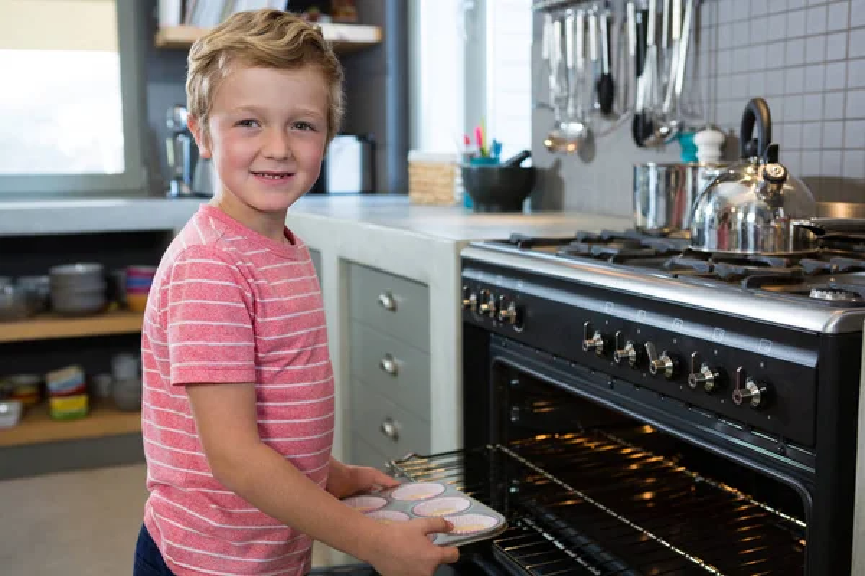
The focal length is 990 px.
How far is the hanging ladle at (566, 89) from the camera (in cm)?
240.6
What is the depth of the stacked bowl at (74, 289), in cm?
302.7
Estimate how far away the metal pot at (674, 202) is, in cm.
175.0
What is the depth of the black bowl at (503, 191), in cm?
242.1
